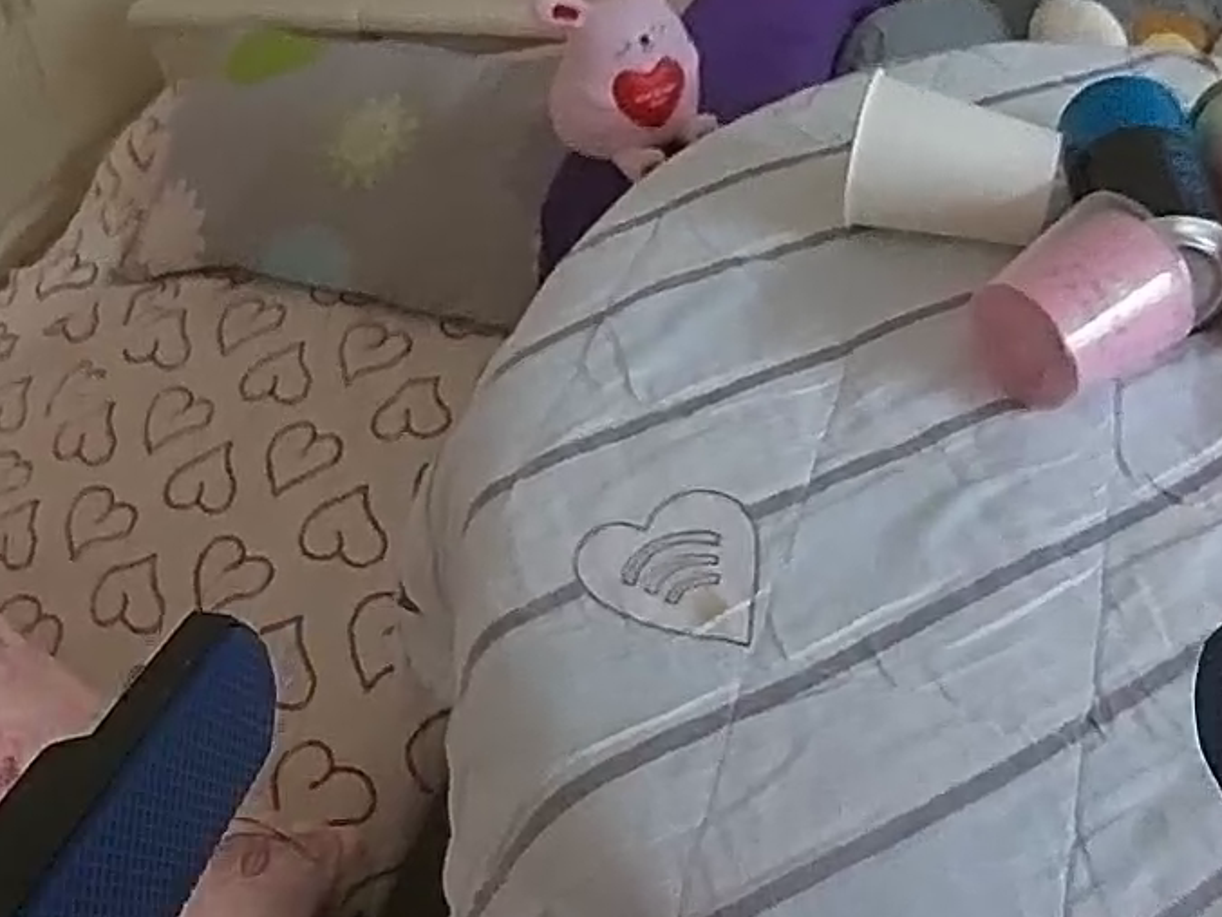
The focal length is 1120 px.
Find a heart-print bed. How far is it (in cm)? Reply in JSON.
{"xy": [176, 451], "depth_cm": 103.9}
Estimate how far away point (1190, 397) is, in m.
0.415
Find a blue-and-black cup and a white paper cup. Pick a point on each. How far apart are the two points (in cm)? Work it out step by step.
Blue-and-black cup: pixel (1132, 140), depth ≈ 44.9 cm
White paper cup: pixel (944, 161), depth ≈ 46.6 cm
Difference across the image ≈ 8.0 cm
Depth difference = 46.6 - 44.9 = 1.7 cm
Straight-line distance = √(difference across the image² + depth difference²) = √(8.0² + 1.7²) = 8.2 cm
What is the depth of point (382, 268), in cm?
115.9
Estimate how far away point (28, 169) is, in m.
1.705
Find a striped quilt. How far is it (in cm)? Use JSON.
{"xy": [931, 646], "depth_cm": 34.1}
